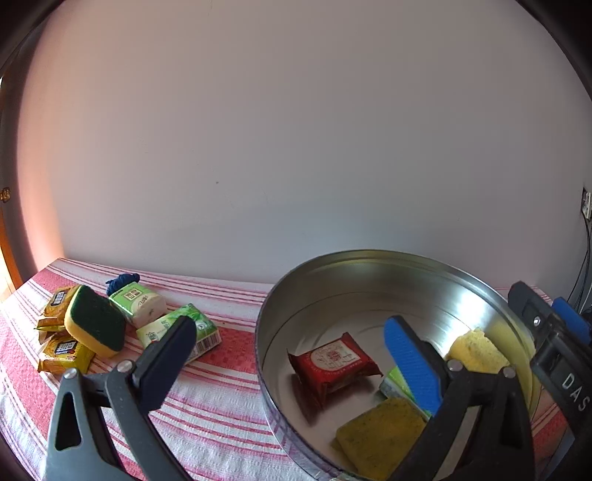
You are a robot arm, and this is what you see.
The z-distance from the camera to the red snack packet at (333,364) is 15 centimetres.
The z-distance from the camera to point (157,249) is 32 centimetres.
The z-distance from the camera to point (426,367) is 6 centimetres.
The z-distance from the camera to point (252,163) is 26 centimetres.
The z-distance from the camera to point (285,429) is 9 centimetres.
The z-distance from the camera to point (246,321) is 24 centimetres.
